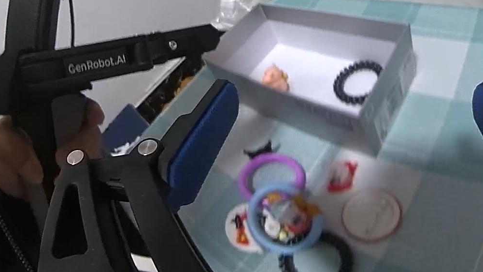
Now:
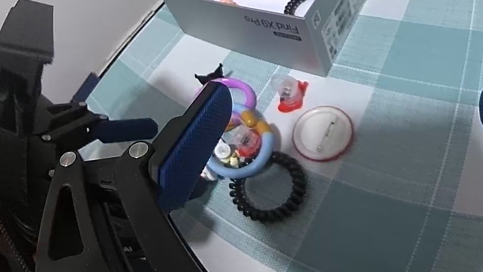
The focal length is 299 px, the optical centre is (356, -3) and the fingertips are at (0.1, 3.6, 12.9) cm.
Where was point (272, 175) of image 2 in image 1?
[321, 254]
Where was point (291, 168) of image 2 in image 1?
[339, 248]
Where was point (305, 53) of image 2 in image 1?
[356, 138]
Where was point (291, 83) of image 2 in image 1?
[342, 165]
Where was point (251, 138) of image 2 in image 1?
[301, 218]
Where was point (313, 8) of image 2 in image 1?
[367, 103]
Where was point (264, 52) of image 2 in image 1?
[314, 129]
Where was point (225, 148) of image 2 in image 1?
[275, 224]
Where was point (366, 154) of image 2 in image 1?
[413, 235]
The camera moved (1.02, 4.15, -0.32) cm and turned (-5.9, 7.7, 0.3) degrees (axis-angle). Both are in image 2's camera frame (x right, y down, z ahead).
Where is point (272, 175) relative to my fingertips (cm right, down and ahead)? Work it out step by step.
In image 1: (321, 254)
Lens distortion: too large to triangulate
Depth ≈ 16.2 cm
Right of the camera ≈ -5.4 cm
Down from the camera ≈ 11.5 cm
Offset = (right, down, depth) − fingertips = (-5.4, 11.5, 16.2) − (0.1, 3.6, 12.9) = (-5.5, 7.9, 3.3) cm
Would the fingertips close on that exact spot? no
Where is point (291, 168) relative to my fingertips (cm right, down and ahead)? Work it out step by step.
In image 1: (339, 248)
Lens distortion: too large to triangulate
Depth ≈ 15.9 cm
Right of the camera ≈ -4.0 cm
Down from the camera ≈ 10.5 cm
Offset = (right, down, depth) − fingertips = (-4.0, 10.5, 15.9) − (0.1, 3.6, 12.9) = (-4.1, 6.9, 3.0) cm
Would the fingertips close on that exact spot? no
